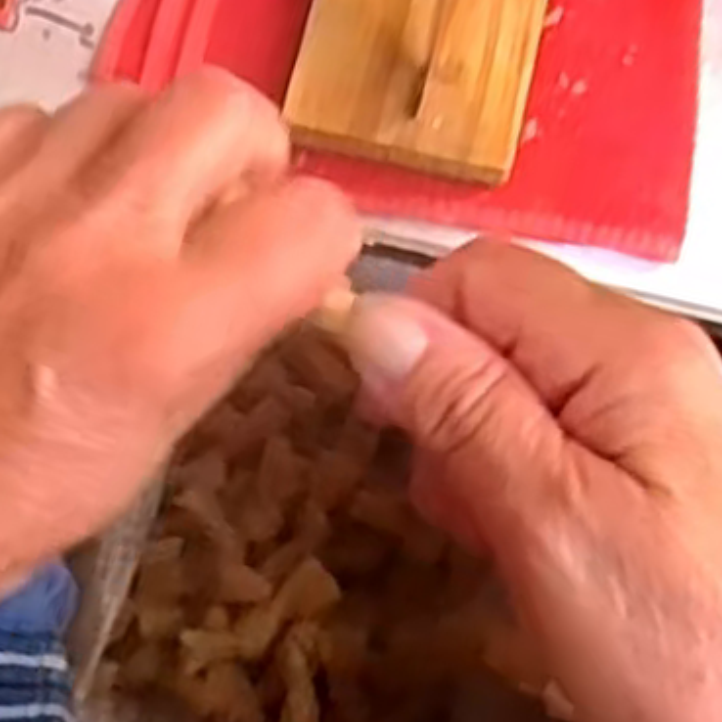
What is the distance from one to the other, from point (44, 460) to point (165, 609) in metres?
0.357

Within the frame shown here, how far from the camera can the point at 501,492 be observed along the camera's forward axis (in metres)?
0.235

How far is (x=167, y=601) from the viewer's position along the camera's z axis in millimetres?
597

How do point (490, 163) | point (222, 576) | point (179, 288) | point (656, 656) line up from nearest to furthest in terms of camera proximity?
point (656, 656)
point (179, 288)
point (490, 163)
point (222, 576)

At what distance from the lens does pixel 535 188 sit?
0.360 meters

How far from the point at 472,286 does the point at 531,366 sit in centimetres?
2.2

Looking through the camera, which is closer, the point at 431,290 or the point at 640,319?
the point at 640,319

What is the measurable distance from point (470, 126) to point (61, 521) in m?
0.150

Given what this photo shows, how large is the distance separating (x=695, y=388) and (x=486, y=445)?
0.037 metres

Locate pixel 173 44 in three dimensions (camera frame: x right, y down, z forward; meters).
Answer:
(-0.051, -0.086, 0.365)

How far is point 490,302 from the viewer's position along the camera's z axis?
25.9 centimetres

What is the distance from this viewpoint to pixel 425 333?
25.2cm

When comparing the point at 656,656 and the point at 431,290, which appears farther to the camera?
the point at 431,290

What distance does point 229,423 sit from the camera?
0.649 meters

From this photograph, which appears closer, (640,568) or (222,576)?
(640,568)

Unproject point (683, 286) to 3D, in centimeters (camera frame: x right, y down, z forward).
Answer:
(8.4, -1.9, 35.6)

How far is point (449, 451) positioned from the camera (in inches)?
9.59

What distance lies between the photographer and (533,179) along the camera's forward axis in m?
0.360

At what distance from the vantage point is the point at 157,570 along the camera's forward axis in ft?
1.977

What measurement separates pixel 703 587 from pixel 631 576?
0.44 inches

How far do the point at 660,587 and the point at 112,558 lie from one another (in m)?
0.318

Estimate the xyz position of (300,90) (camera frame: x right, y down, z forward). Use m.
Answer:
(-0.016, -0.069, 0.347)

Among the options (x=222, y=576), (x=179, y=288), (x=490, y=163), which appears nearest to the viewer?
(x=179, y=288)
